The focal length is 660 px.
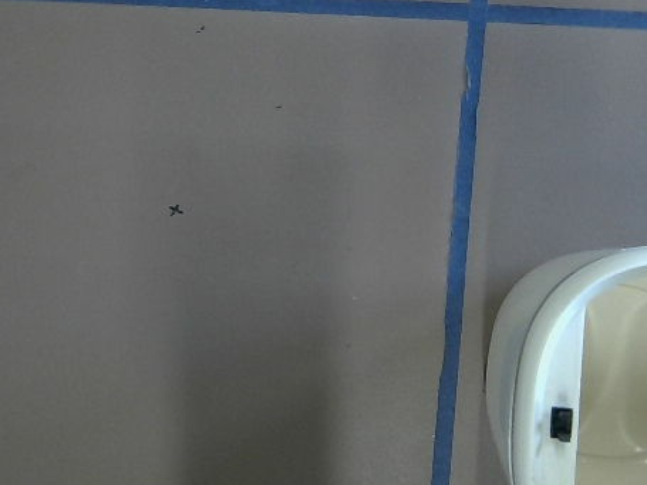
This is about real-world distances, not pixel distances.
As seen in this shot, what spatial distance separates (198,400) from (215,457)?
0.035m

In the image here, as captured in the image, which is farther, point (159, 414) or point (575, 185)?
point (159, 414)

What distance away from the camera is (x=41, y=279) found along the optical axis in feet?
1.321

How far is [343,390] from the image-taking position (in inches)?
14.98

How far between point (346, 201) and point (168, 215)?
0.347ft

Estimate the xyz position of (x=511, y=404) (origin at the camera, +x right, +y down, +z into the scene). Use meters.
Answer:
(0.072, 0.062, 0.248)

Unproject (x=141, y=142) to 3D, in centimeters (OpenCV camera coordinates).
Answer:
(-10.8, -5.9, 39.6)

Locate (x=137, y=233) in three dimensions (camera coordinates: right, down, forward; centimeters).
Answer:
(-11.0, -0.5, 39.6)

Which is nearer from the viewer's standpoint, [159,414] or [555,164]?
[555,164]

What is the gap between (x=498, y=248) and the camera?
1.214 ft

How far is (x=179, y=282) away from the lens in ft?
1.288

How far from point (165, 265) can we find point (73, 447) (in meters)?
0.123

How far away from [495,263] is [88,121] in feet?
0.832

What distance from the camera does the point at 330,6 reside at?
1.253 ft

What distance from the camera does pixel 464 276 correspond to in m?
0.372

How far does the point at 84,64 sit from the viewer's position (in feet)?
1.313

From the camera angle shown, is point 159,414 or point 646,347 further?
point 159,414

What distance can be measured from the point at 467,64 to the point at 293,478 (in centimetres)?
25.9

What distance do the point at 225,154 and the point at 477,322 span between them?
0.176 metres

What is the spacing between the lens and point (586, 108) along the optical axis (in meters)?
0.365

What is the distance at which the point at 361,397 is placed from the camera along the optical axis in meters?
0.379
